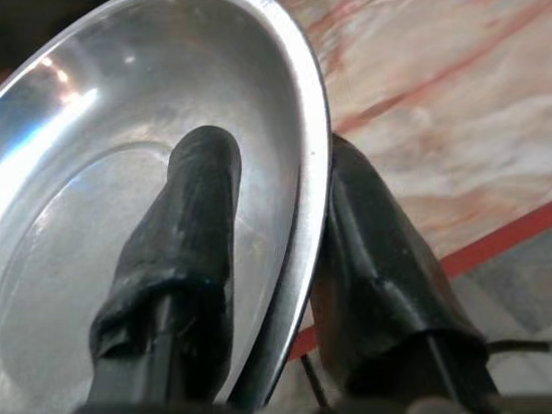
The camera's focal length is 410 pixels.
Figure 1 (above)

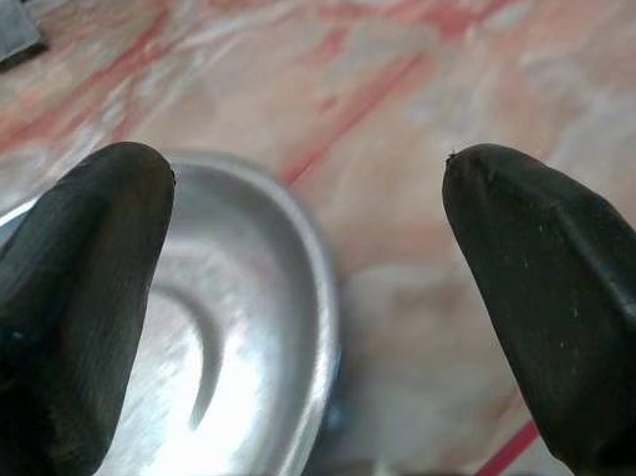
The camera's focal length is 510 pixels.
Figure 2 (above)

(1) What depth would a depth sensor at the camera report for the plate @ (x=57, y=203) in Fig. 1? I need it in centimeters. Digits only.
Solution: 17.5
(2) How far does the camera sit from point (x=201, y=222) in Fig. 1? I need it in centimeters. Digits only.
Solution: 6.3
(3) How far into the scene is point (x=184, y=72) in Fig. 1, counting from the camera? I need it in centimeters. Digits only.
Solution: 15.2
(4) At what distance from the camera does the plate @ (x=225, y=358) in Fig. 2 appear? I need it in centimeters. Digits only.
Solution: 15.5
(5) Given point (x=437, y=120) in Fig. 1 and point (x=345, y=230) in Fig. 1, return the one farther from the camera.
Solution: point (x=437, y=120) in Fig. 1
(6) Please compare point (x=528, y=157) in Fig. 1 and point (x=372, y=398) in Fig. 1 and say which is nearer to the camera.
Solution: point (x=372, y=398) in Fig. 1
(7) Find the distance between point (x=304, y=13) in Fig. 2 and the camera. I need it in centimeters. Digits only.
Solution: 34.4
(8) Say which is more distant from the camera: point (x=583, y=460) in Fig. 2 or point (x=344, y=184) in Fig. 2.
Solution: point (x=344, y=184) in Fig. 2
